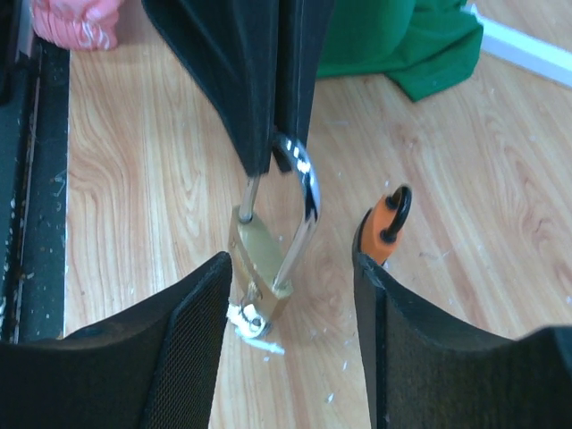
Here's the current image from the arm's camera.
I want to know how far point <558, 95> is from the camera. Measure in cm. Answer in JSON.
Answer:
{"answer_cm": 40.0}
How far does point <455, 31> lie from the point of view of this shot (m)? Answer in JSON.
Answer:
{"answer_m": 0.366}
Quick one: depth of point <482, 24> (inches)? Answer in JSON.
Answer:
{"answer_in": 14.7}
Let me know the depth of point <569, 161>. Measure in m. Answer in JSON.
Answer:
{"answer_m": 0.356}
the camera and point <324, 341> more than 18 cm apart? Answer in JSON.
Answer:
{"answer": true}
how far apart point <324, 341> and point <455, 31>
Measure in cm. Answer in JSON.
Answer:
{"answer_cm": 32.2}
